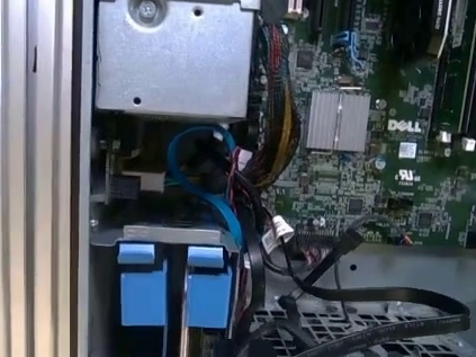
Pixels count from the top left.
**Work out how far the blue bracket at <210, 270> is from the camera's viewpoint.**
21.0 cm

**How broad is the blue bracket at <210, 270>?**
2.1 cm

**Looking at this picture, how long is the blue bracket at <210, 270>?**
4.0 cm

